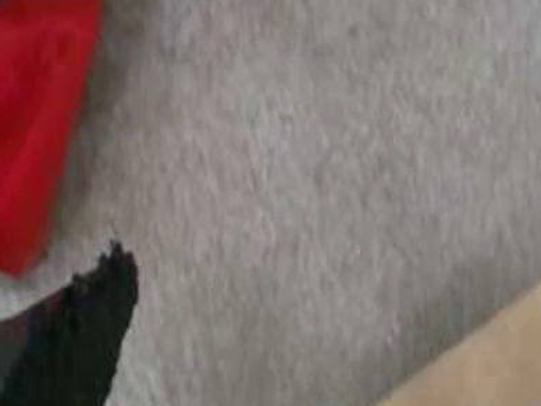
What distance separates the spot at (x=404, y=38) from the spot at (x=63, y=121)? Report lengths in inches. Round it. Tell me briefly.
Best guess: 4 in.

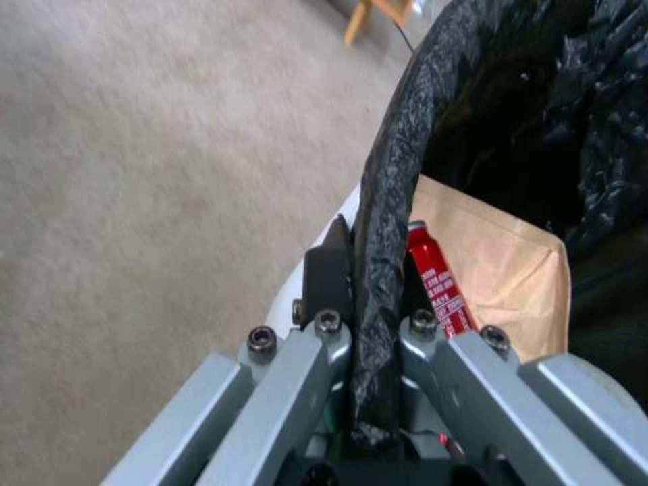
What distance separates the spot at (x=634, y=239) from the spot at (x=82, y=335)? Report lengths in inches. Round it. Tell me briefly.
Best guess: 21 in.

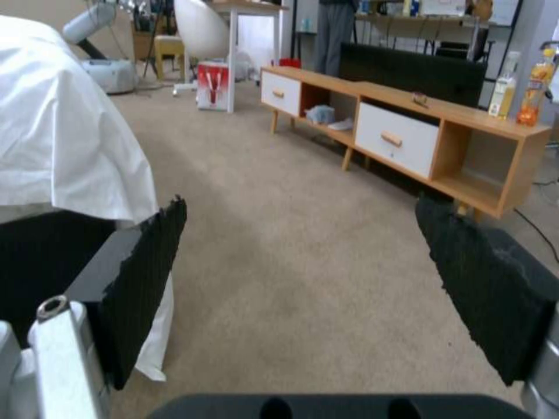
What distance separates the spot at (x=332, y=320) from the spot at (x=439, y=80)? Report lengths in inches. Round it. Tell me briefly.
Best guess: 47 in.

